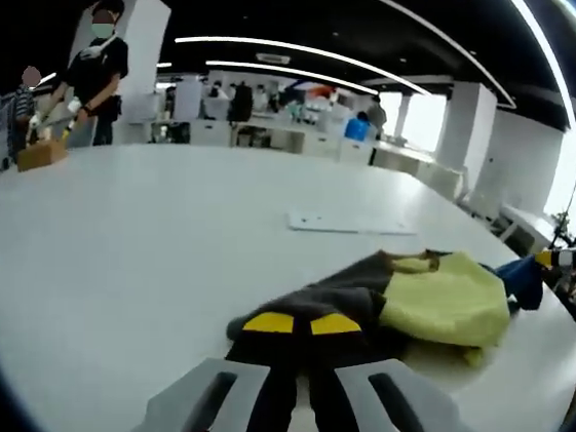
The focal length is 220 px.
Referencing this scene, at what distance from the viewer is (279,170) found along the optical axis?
0.657 metres

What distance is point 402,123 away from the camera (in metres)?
4.896

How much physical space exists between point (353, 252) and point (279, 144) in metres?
4.482

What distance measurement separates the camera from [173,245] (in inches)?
11.05

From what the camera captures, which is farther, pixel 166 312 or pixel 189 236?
pixel 189 236

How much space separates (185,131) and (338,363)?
2565 mm

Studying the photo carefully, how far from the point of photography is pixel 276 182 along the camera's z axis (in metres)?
0.566

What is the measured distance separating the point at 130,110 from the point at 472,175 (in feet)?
17.640

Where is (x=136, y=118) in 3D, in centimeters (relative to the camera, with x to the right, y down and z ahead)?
(-181.4, -114.7, 192.4)

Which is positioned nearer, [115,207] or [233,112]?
[115,207]

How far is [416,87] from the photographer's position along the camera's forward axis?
3.978 m

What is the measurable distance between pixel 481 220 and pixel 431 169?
3.377 ft

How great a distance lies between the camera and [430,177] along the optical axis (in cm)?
263.7

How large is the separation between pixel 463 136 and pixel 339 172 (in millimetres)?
3741

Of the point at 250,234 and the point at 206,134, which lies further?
the point at 206,134

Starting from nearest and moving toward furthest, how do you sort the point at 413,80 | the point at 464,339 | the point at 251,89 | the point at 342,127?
the point at 464,339
the point at 251,89
the point at 342,127
the point at 413,80

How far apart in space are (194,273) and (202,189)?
26.4 cm

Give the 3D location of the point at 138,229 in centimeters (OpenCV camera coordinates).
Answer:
(-24.7, 2.1, 29.6)

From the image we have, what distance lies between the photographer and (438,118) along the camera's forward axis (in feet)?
12.267

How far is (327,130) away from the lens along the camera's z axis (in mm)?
2279

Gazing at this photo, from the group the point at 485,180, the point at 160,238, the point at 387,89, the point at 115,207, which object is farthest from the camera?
the point at 387,89

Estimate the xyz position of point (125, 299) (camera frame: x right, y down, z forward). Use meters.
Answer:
(-0.186, 0.093, 0.183)

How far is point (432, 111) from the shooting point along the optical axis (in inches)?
153.58
